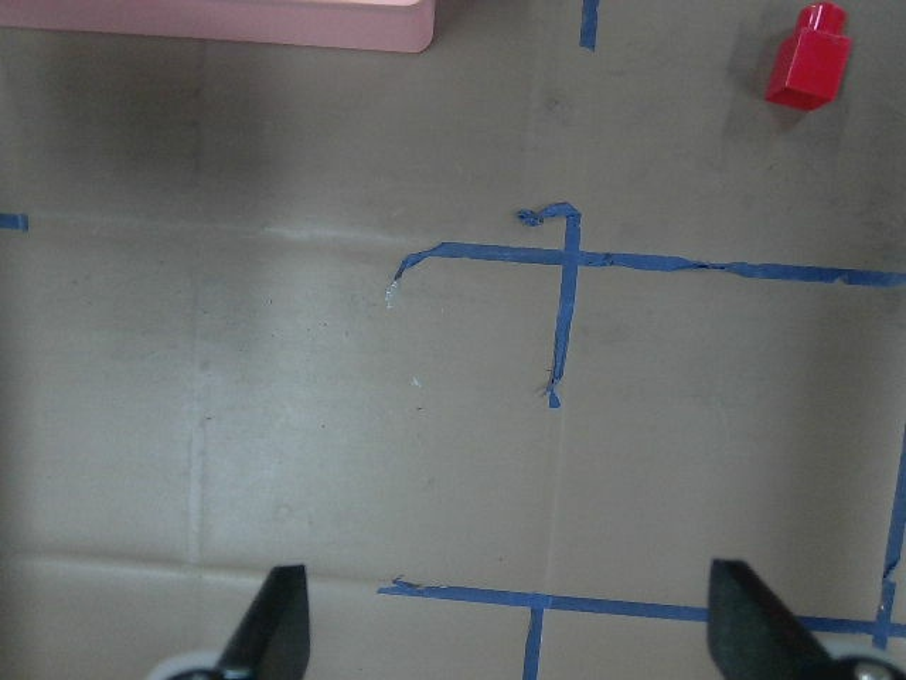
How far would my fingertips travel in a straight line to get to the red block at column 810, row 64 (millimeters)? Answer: About 374mm from the red block at column 810, row 64.
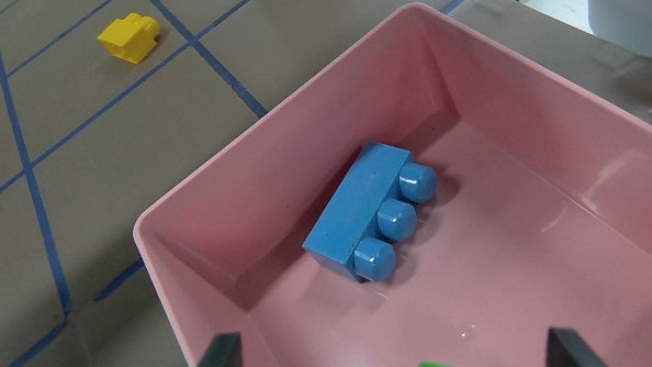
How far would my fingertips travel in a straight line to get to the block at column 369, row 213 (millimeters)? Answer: About 189mm from the block at column 369, row 213.
